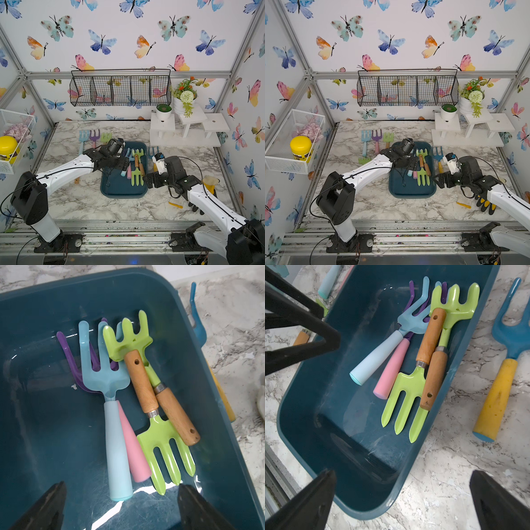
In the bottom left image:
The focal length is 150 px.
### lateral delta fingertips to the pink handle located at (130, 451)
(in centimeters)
Right by 1.1 centimeters.

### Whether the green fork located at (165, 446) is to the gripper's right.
Yep.

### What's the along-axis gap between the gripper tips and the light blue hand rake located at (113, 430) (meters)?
0.082 meters.

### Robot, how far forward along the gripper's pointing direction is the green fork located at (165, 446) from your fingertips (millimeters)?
109 millimeters.

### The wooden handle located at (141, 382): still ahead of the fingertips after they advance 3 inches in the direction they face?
Yep.

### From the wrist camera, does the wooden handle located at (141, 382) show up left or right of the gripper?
Right.

